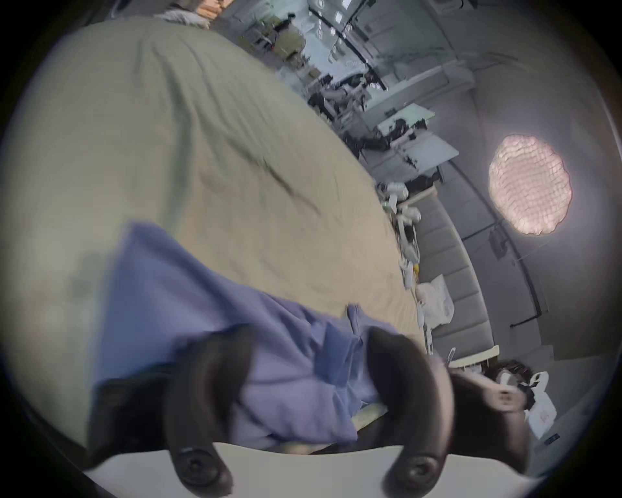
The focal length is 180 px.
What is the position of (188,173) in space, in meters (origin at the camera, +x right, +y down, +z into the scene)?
(-0.120, -0.074, 0.143)

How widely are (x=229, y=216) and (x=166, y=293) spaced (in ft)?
0.318

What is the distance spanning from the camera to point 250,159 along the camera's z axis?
0.225 meters

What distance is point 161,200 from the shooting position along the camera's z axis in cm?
11.5

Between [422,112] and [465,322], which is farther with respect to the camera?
[422,112]

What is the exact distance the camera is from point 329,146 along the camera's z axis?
0.620m

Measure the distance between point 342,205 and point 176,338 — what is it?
41.9cm

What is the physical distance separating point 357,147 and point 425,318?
2.504 metres

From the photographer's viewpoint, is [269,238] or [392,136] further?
[392,136]

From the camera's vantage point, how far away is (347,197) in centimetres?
49.7

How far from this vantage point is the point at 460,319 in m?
0.722

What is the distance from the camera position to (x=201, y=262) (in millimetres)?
131

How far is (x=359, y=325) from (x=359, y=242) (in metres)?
0.213

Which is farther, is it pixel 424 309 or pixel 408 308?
pixel 424 309

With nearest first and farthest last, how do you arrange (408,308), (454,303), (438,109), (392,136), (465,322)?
(408,308), (465,322), (454,303), (392,136), (438,109)

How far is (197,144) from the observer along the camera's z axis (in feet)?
0.524

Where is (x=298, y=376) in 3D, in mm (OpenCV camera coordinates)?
(-13, 125, 152)

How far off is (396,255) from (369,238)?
1.002 ft

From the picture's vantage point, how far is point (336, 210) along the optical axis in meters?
0.389

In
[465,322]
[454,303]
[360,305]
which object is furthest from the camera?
[454,303]

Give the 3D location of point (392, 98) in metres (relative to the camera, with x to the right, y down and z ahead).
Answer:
(2.489, -4.641, 4.003)

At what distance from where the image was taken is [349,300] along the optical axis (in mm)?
286

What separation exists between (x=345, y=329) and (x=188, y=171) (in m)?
0.269
